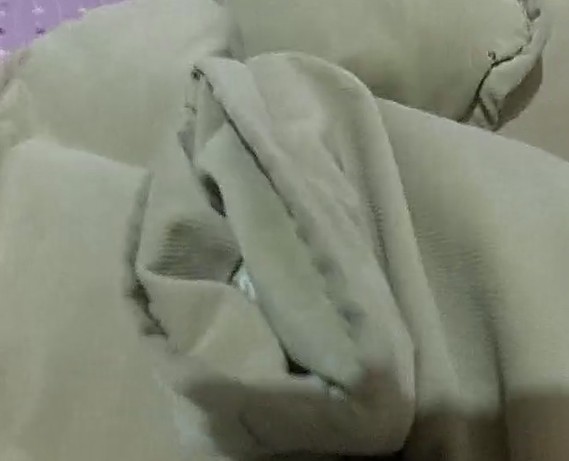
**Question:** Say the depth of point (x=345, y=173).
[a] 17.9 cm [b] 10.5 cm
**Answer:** b

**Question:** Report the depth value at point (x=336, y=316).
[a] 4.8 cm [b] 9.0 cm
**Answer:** b

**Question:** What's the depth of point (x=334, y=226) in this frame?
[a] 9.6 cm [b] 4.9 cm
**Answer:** a

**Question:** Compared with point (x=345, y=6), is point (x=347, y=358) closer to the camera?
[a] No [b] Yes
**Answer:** b

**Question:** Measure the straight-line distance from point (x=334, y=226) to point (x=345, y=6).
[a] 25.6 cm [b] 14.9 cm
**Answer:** b

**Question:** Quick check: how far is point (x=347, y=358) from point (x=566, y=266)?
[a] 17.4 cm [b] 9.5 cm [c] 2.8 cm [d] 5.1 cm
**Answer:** d

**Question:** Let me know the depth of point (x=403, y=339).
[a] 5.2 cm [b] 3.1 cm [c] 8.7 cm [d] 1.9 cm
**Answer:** c

